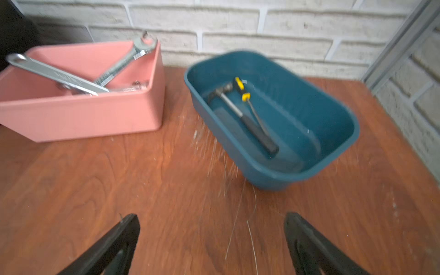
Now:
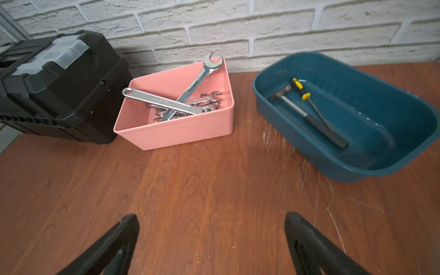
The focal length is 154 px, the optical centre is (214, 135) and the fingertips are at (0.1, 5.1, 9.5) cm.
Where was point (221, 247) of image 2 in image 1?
out of view
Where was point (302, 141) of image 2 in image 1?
[226, 141]
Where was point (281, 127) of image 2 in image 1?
[210, 124]
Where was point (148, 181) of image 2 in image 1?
[26, 183]
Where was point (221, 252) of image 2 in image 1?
out of view
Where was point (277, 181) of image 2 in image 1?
[197, 187]
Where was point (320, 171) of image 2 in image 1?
[245, 177]
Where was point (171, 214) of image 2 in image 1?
[41, 233]
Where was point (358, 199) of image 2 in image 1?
[281, 211]
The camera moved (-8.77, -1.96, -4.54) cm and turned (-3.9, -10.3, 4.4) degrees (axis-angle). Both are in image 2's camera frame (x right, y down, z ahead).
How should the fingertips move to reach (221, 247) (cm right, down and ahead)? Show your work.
In image 1: out of view, so can't triangulate
Depth by eye ≈ 23.2 cm
Right of the camera ≈ 1.0 cm
Down from the camera ≈ 15.7 cm
Offset = (right, down, depth) − fingertips = (1.0, 15.7, 23.2) − (0.1, 5.1, 9.5) = (0.9, 10.6, 13.7) cm
If I closed now, would that point be between the fingertips? no
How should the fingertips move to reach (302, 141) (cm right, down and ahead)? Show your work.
In image 1: (226, 141)
Lens distortion: small
Without the rotation = (226, 141) rotated by (3.9, 10.3, -4.4) degrees = (255, 128)
Shift in x = 255 − 302 = -47 px
Pixels from centre = 255 − 214 = 41 px
Depth = (focal length × move right − pixels from centre × move ahead) ÷ shift = (154 × (-8.77) − 41 × (-4.54)) ÷ (-47) = (-1350.58 − (-186.14)) ÷ (-47) = -1164.44 ÷ (-47) = 24.8 cm
Right of the camera = (x − centre x) × depth ÷ focal length = (302 − 214) × 24.8 ÷ 154 = 14.2 cm
Down from the camera = (y − centre y) × depth ÷ focal length = (141 − 135) × 24.8 ÷ 154 = 1.0 cm
Offset = (right, down, depth) − fingertips = (14.2, 1.0, 24.8) − (0.1, 5.1, 9.5) = (14.1, -4.1, 15.3) cm
If I closed now, would that point be between the fingertips? no
